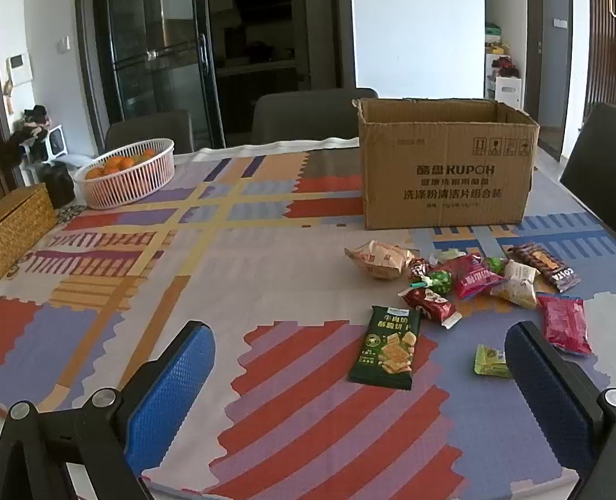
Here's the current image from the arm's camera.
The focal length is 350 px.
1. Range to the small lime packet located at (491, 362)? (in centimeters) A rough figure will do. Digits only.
25
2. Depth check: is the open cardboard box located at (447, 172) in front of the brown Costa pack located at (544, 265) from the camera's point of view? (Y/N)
N
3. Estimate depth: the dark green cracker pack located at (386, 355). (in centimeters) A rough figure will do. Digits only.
28
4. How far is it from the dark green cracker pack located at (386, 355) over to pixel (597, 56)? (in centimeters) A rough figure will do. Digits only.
277
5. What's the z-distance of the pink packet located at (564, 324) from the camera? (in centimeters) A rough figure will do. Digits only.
26
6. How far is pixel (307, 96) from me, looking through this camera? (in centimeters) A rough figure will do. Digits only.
94
